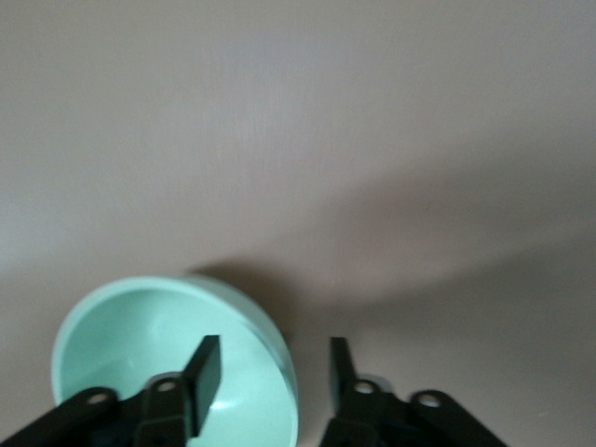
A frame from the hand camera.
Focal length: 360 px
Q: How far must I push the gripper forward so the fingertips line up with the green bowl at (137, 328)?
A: 54 millimetres.
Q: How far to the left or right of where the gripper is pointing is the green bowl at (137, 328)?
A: Left: 88 millimetres.
